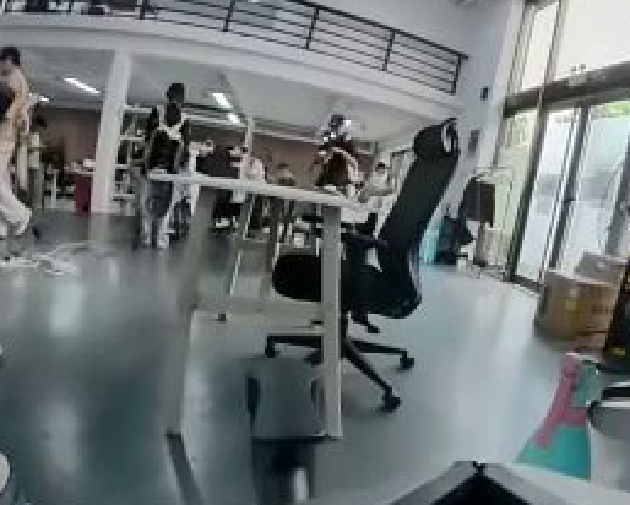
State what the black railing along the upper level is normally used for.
It is used to keep people from falling off the edge of the upper level.
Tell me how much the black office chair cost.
Can't tell from the photo.
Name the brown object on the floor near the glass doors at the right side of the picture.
It is a cardboard box.
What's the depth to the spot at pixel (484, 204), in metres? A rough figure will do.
Depth: 4.6 m.
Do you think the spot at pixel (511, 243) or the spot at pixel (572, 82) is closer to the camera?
Looks like the spot at pixel (572, 82).
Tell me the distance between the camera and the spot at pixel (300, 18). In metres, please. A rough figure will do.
About 5.5 m from the camera.
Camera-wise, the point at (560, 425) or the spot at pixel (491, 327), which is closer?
The point at (560, 425), it seems.
